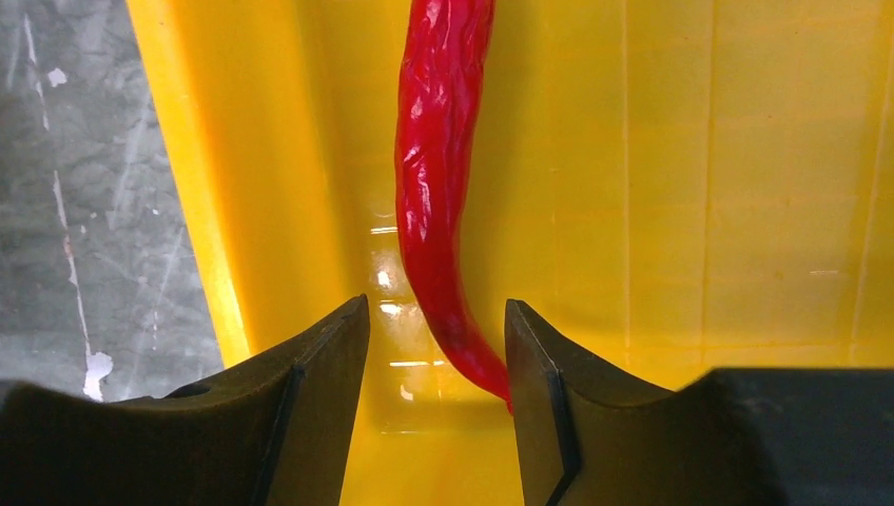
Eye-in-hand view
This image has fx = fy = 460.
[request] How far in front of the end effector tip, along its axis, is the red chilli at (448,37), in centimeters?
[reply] About 4.4 cm
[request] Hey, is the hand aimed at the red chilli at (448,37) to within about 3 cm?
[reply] No
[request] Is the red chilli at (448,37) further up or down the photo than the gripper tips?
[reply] Up
